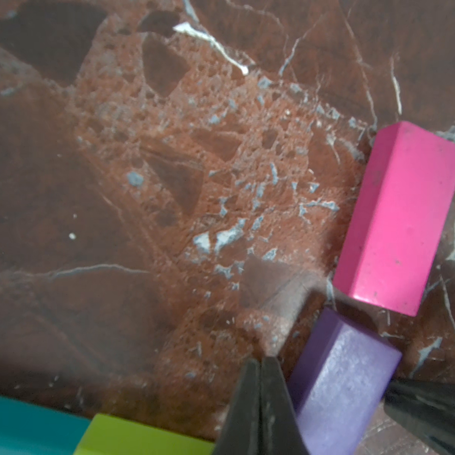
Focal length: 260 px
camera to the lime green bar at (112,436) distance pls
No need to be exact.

about 3 inches

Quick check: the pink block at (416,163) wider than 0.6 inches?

yes

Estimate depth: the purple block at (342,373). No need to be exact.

about 4 inches

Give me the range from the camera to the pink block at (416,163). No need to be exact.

about 4 inches

